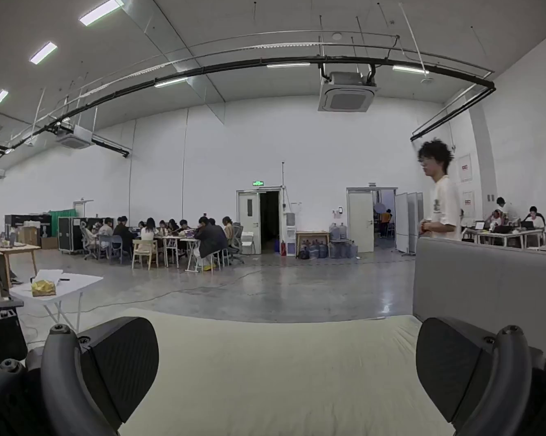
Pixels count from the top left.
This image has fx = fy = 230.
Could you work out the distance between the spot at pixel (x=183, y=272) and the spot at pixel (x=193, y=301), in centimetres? It's about 202.5 cm.
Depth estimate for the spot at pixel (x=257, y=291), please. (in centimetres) It's 367.7 cm away.
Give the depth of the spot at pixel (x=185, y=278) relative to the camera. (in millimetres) The spot at pixel (x=185, y=278) sits about 4361 mm away.
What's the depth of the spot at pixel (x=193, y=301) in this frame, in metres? Somewhere near 3.065 m.
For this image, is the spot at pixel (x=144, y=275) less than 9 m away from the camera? yes
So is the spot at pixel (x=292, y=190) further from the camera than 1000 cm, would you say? no
